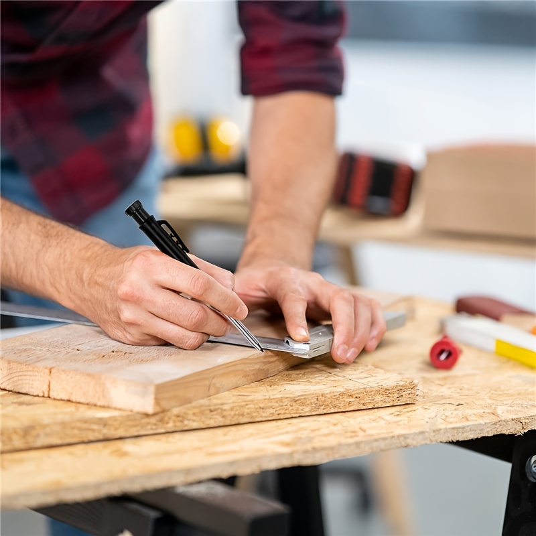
Relative to the camera, the red plastic object near [444, 353] sits at a depth of 1.05 m.
The direct distance between the pencil clip near [173, 235] and the red plastic object near [444, 353] works out to 0.25 m.
From the viewpoint of this photo, the pencil clip near [173, 235] is 0.97 m away.
